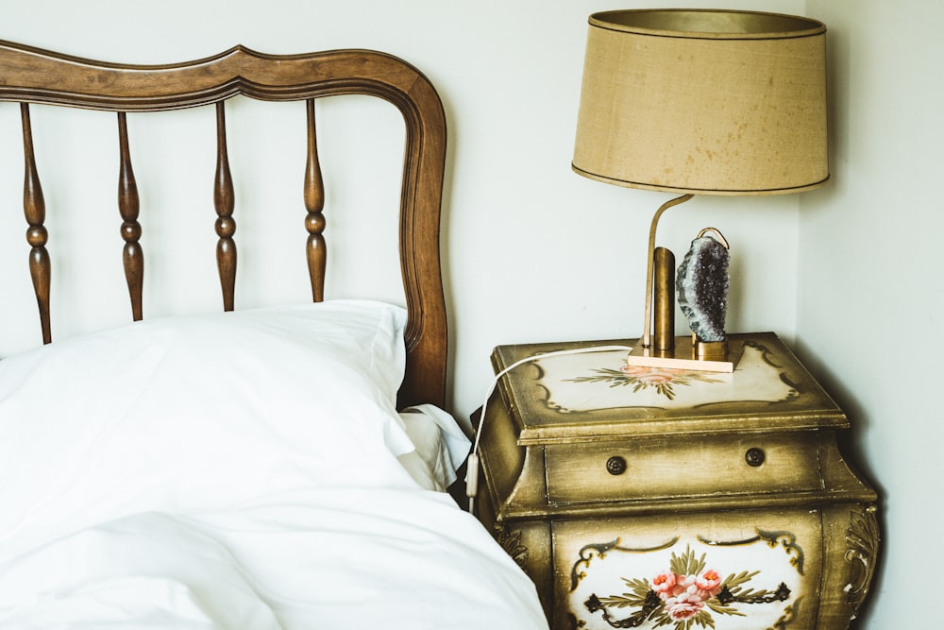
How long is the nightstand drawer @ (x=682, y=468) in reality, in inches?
15 inches
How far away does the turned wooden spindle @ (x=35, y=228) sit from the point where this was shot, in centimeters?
216 centimeters
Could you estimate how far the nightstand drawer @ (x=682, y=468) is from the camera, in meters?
2.03 meters
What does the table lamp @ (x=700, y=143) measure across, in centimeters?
33 centimeters
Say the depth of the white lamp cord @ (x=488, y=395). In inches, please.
86 inches
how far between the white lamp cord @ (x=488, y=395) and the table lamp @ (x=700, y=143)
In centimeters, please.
50 centimeters
